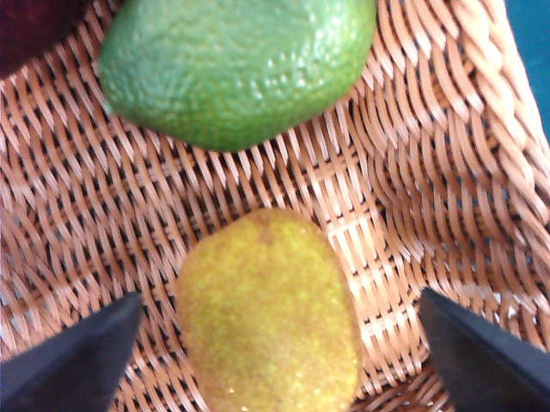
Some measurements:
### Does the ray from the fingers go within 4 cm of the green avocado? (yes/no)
no

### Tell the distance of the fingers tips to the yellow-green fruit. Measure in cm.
The yellow-green fruit is 1.1 cm away.

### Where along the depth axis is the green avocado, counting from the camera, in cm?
Looks like 10.2 cm.

